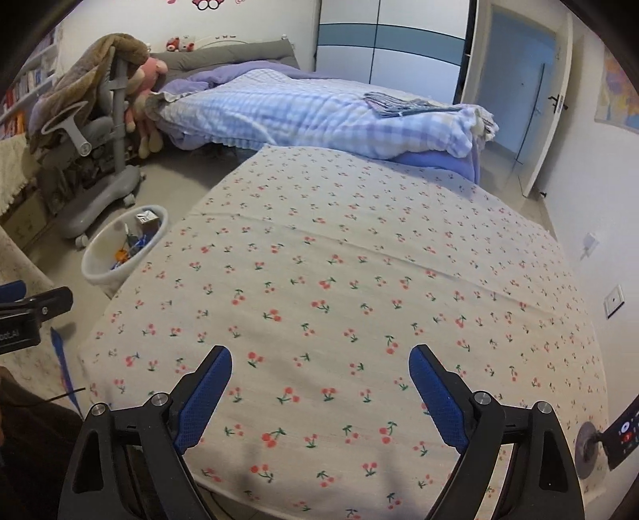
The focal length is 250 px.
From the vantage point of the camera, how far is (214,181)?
101.4 cm

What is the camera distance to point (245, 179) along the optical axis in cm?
40.8

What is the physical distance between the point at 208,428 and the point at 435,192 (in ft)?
1.592

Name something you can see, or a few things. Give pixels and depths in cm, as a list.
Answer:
- table [359, 280]: 25.7 cm

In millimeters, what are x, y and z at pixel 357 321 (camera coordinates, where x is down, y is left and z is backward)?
(36, -33, -224)

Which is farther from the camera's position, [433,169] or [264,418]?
[433,169]

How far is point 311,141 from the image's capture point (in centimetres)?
54.8

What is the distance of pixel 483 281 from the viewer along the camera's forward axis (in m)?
0.274

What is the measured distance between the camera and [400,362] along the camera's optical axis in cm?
19.9

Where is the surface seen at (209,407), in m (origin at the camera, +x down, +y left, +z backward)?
(0.049, 0.043, -0.080)

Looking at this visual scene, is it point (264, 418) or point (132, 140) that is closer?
point (264, 418)

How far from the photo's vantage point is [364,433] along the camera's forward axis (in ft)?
0.515

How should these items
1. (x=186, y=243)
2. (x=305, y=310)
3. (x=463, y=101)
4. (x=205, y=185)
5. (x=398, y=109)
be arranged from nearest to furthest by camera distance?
(x=305, y=310) < (x=186, y=243) < (x=398, y=109) < (x=205, y=185) < (x=463, y=101)

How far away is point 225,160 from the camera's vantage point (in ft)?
3.852

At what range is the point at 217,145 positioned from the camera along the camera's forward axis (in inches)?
46.32

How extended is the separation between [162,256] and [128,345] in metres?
0.133

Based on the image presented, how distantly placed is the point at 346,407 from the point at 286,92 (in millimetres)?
819

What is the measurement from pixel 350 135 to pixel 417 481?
57.5 cm
